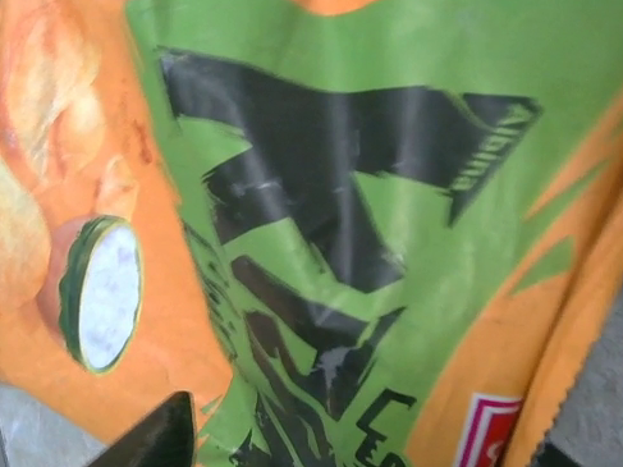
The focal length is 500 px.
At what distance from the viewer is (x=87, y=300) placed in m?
0.13

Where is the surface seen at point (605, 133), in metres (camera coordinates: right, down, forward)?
(0.031, -0.011, 0.052)

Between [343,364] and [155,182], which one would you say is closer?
[343,364]

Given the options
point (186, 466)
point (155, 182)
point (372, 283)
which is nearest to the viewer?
point (372, 283)

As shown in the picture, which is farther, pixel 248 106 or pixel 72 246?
pixel 72 246

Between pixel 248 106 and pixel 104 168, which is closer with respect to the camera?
pixel 248 106

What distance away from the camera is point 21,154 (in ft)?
0.44

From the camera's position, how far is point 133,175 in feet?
0.39

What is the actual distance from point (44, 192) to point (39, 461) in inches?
4.01

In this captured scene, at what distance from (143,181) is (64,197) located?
0.03m

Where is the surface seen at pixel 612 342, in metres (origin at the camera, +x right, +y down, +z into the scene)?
(0.072, 0.026, 0.117)

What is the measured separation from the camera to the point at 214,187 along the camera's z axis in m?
0.07

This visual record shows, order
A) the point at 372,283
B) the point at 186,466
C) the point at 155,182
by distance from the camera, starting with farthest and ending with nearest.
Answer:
the point at 155,182 → the point at 186,466 → the point at 372,283

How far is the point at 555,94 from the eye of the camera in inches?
2.06

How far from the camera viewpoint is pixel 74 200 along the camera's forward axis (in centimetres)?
12.7

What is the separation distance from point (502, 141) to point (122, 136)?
0.09 metres

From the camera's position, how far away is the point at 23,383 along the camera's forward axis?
14.4 centimetres

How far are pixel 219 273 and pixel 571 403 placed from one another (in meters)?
0.09

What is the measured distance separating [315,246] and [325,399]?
2.3 centimetres

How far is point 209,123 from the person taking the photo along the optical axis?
70 mm

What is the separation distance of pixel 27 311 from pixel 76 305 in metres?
0.02

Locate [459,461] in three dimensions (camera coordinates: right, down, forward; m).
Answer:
(0.019, 0.030, 0.065)

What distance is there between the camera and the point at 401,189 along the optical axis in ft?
0.19
